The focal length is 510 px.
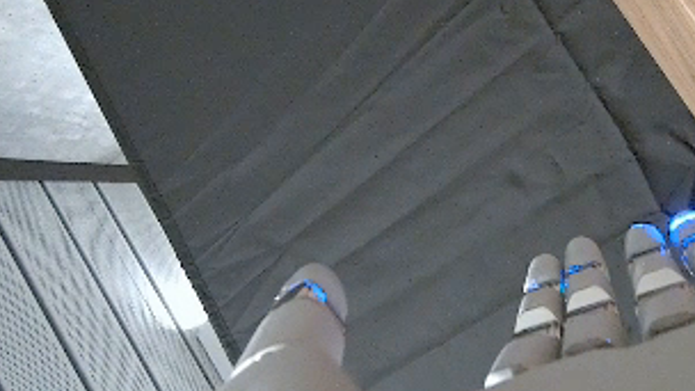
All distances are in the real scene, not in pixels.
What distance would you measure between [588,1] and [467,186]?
0.995 feet

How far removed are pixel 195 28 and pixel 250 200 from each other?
315mm

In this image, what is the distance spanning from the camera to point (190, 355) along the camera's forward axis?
1.909 metres

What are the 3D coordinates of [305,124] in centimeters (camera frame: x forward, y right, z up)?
(92.2, -6.4, 11.2)

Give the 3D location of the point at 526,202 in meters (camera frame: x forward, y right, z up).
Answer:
(0.737, 0.276, -0.009)

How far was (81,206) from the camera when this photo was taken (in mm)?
1961

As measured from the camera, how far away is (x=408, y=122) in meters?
0.830

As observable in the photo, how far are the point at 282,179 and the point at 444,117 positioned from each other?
1.037ft

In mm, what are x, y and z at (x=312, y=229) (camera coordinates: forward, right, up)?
(922, -54, -57)

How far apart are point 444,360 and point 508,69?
0.434m

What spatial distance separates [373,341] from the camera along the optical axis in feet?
2.834

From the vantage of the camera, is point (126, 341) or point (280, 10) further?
point (126, 341)

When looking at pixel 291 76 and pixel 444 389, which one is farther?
pixel 291 76

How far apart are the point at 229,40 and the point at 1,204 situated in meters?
1.123

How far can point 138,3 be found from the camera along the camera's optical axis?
3.637ft

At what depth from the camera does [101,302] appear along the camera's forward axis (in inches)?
70.35

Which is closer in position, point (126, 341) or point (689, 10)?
point (689, 10)

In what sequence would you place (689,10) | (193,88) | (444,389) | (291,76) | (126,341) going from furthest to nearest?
(126,341), (193,88), (291,76), (444,389), (689,10)

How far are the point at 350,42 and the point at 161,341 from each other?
134.9 centimetres

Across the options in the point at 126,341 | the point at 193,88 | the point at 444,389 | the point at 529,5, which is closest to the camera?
the point at 529,5

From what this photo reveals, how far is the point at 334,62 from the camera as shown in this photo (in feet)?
2.912

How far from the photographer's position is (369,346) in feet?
2.845

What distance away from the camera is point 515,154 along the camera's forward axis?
0.745 meters
